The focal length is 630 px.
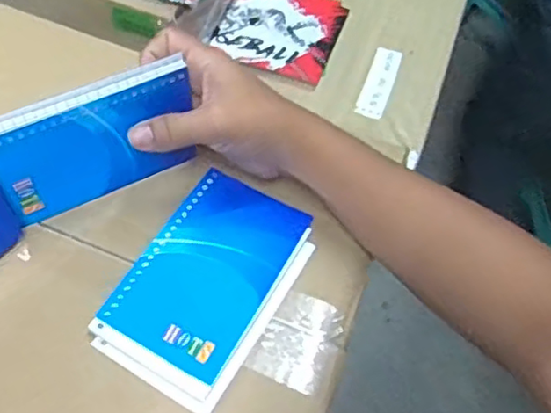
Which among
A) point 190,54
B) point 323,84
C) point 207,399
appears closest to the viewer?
point 207,399

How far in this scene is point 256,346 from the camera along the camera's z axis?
1.250 feet

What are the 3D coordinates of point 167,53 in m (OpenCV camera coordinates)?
(-0.069, -0.098, 0.399)

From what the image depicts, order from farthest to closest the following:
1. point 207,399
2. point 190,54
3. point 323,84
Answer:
point 323,84 > point 190,54 > point 207,399

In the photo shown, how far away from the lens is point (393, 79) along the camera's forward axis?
75.7 centimetres

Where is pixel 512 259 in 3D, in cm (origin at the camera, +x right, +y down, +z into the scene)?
(13.3, 3.0, 35.9)

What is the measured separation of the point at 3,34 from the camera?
1.624 ft

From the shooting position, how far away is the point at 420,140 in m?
0.714

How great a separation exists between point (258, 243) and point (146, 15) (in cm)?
36.4

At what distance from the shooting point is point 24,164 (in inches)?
14.73

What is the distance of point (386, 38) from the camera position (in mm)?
805

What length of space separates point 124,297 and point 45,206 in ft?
0.271

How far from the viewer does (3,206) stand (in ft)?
1.237

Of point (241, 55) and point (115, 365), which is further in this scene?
point (241, 55)

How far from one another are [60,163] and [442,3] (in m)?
0.632

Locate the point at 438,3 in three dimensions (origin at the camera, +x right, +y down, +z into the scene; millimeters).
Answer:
(218, -272, 849)

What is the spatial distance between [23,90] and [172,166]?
0.454ft

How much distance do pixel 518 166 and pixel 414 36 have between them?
2.992 ft

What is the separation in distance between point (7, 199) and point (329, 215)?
204 millimetres

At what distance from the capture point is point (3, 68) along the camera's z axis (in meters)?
0.476

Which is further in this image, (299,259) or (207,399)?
(299,259)

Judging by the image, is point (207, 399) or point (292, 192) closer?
point (207, 399)

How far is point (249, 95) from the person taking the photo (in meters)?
0.388
